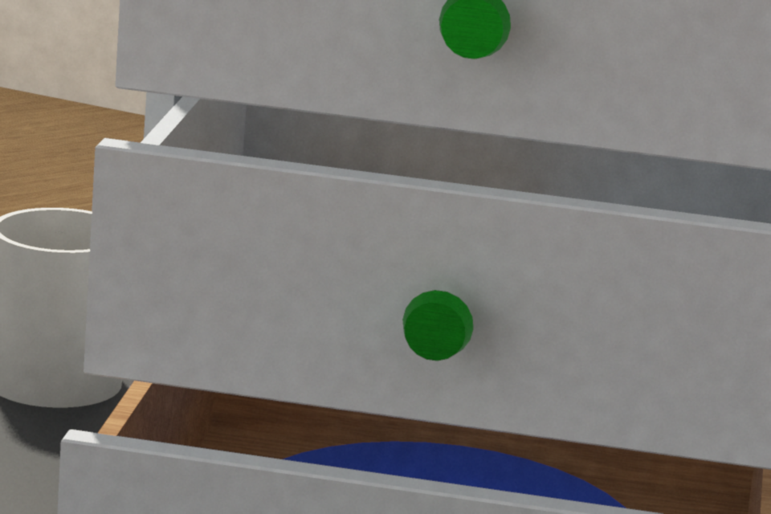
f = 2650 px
(1) The spot at (268, 446) farther than the spot at (408, 98) by?
A: 5.5 in B: 19.0 in C: 10.2 in D: 35.4 in
Solution: C
(2) What distance separates the mug seen at (46, 309) from the camera?
A: 89.3 in B: 53.4 in
Solution: B
(3) Distance from the spot at (762, 210) to the mug seen at (46, 309)?
A: 6.2 in B: 4.0 in C: 14.5 in D: 9.5 in
Solution: C
(4) camera to the spot at (359, 292) distance pls
A: 86.3 in B: 41.3 in C: 19.8 in
Solution: B
